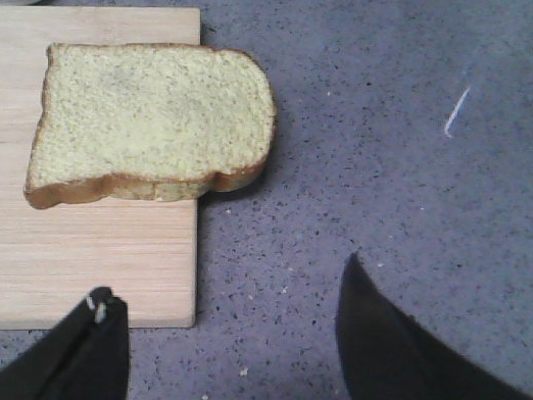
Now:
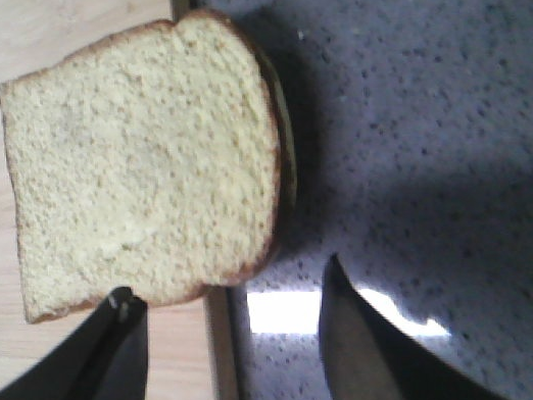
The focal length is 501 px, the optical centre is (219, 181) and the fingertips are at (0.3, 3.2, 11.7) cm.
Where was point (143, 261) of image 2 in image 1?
[169, 156]
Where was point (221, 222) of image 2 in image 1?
[234, 143]
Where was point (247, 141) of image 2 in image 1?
[257, 109]
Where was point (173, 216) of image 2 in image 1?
[199, 135]
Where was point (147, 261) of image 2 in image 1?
[173, 157]
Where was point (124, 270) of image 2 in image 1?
[150, 160]
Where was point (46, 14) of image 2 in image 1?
[92, 30]
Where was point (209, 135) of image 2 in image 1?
[233, 101]
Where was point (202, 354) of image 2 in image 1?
[188, 234]
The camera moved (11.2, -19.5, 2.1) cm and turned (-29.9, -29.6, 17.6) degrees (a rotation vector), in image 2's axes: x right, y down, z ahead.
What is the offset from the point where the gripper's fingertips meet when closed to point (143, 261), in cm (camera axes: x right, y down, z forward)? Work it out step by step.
Match in image 1: (169, 156)
Lens distortion: small
Without the rotation = (169, 156) rotated by (29.9, 29.6, -17.6) degrees = (402, -186)
Disparity in y = -186 - 261 = -447 px
Pixels from centre = -186 - 181 = -367 px
Depth = (focal length × move down - pixels from centre × move ahead) / disparity = (501 × (-19.5) - (-367) × 2.1) / (-447) = (-9769.5 - (-770.7)) / (-447) = -8998.8 / (-447) = 20.1 cm
Right of the camera = (x - centre x) × depth / focal length = (143 - 219) × 20.1 / 501 = -3.0 cm
Down from the camera = (y - centre y) × depth / focal length = (261 - 181) × 20.1 / 501 = 3.2 cm
Offset = (right, down, depth) - fingertips = (-3.0, 3.2, 20.1) - (0.3, 3.2, 11.7) = (-3.3, 0.0, 8.4) cm
Between the fingers? no
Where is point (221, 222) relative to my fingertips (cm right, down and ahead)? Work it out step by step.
Match in image 1: (234, 143)
Lens distortion: small
Without the rotation = (234, 143) rotated by (29.9, 29.6, -17.6) degrees = (493, -257)
Disparity in y = -257 - 222 = -479 px
Pixels from centre = -257 - 181 = -438 px
Depth = (focal length × move down - pixels from centre × move ahead) / disparity = (501 × (-19.5) - (-438) × 2.1) / (-479) = (-9769.5 - (-919.8)) / (-479) = -8849.7 / (-479) = 18.5 cm
Right of the camera = (x - centre x) × depth / focal length = (221 - 219) × 18.5 / 501 = 0.1 cm
Down from the camera = (y - centre y) × depth / focal length = (222 - 181) × 18.5 / 501 = 1.5 cm
Offset = (right, down, depth) - fingertips = (0.1, 1.5, 18.5) - (0.3, 3.2, 11.7) = (-0.2, -1.7, 6.8) cm
Between the fingers? no
